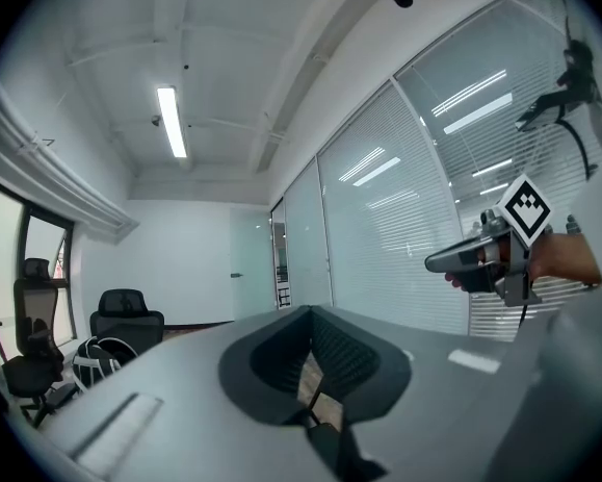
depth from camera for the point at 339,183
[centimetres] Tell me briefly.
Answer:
The camera sees the point at 339,183 at a depth of 127.4 centimetres.
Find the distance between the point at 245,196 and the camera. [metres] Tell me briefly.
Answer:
The z-distance from the camera to the point at 245,196 is 3.147 metres.
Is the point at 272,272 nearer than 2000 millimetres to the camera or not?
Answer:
No.
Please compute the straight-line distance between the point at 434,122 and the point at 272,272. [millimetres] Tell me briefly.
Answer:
The estimated distance from the point at 272,272 to the point at 434,122 is 3135 millimetres.
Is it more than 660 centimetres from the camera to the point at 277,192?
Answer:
No.
